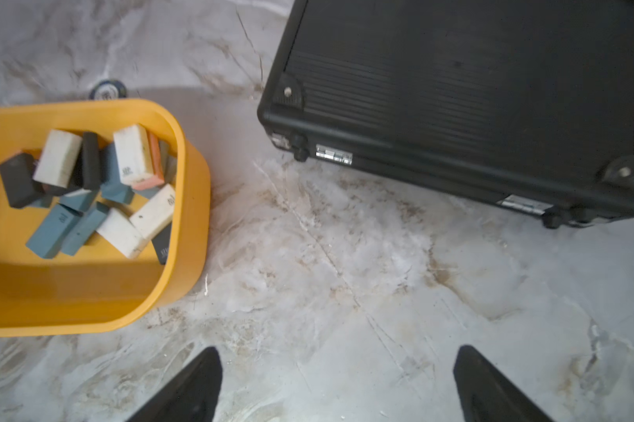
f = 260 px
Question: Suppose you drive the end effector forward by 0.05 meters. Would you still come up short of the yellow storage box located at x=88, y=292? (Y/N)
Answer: Y

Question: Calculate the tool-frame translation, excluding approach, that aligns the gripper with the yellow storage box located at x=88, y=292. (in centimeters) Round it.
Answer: left: 23 centimeters; down: 8 centimeters

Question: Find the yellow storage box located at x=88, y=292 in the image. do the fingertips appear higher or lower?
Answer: lower

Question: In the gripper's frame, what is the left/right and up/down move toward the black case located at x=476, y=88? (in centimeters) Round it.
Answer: right: 10 centimeters; up: 8 centimeters

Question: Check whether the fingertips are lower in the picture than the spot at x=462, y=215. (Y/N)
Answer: Y

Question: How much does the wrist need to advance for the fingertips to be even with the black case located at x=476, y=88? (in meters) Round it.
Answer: 0.16 meters

